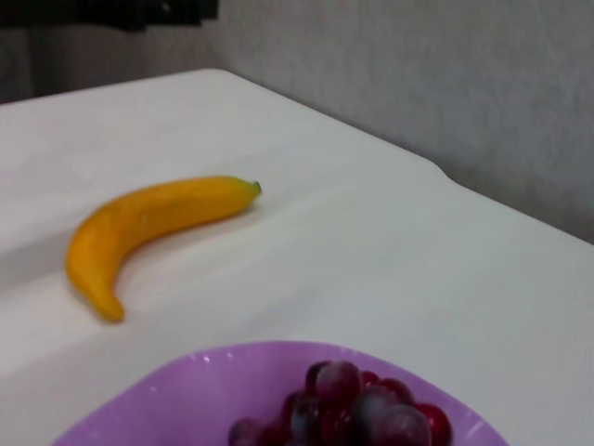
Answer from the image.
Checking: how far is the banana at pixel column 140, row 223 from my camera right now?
16.5 in.
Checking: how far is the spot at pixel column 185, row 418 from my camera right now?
11.7 in.
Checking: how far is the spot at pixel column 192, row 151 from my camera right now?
23.7 in.
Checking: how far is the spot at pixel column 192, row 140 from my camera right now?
24.7 in.
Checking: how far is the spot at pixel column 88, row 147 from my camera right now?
23.1 in.
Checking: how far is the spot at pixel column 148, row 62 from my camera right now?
39.5 in.
